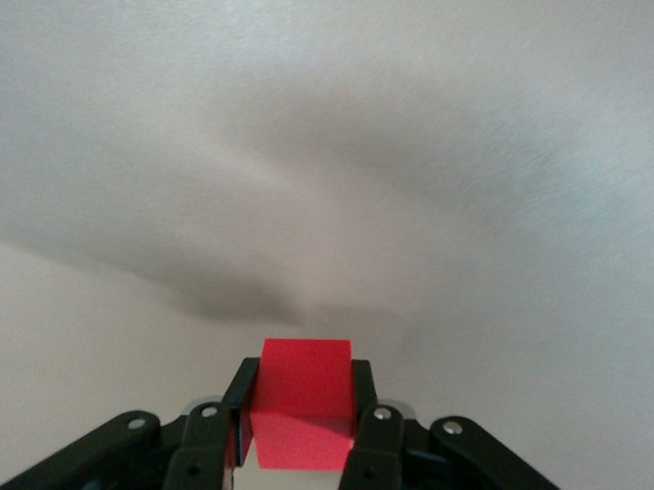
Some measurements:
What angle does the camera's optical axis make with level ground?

66 degrees

